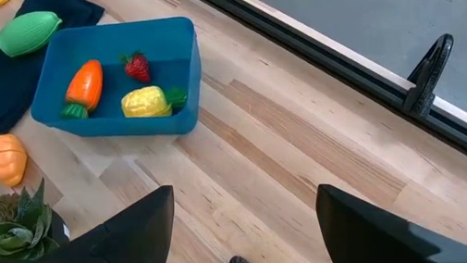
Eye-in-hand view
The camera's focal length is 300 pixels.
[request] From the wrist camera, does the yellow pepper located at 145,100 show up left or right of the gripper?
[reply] left
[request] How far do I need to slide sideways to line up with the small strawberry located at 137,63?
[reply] 11.5 cm left
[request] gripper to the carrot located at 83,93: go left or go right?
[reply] left
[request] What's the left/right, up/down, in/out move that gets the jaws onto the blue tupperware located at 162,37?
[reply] 8.3 cm left / 5.1 cm up / 29.8 cm forward
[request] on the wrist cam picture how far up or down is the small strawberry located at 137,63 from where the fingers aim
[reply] 2.0 cm up
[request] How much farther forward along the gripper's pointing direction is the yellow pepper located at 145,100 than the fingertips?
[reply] 23.6 cm
